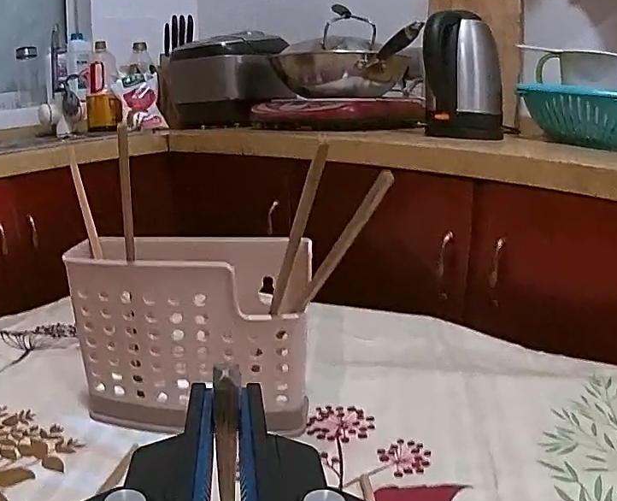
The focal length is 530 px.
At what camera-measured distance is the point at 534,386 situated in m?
0.468

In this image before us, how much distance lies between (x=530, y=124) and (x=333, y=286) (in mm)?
597

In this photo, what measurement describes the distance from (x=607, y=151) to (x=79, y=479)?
0.913 m

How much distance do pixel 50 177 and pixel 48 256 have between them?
159 millimetres

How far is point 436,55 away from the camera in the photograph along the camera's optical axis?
2.777 feet

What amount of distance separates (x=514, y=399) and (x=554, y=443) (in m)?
0.071

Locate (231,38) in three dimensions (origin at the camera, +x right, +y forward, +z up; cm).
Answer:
(-17.8, 122.5, 52.6)

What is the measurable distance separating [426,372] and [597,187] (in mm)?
331

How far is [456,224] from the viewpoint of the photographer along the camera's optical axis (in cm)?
74.5

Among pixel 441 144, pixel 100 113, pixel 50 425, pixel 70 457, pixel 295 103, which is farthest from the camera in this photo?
pixel 100 113

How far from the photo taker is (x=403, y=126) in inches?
44.46

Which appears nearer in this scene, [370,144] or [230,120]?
[370,144]

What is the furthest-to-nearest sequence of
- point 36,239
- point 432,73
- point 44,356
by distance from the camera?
1. point 36,239
2. point 432,73
3. point 44,356

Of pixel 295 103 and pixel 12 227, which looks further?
pixel 295 103

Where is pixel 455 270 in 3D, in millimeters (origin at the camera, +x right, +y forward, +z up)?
(218, 762, -28)

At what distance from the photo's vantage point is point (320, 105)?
1.041 meters

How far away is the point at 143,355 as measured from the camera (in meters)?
0.381

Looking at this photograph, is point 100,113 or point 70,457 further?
point 100,113

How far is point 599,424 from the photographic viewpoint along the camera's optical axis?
39.8 cm

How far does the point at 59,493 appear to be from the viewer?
12.32 inches

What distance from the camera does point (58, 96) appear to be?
1353 millimetres

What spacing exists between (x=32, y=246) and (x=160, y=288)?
712 millimetres

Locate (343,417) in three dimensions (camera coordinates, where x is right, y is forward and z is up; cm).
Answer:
(3.2, 42.7, -13.9)
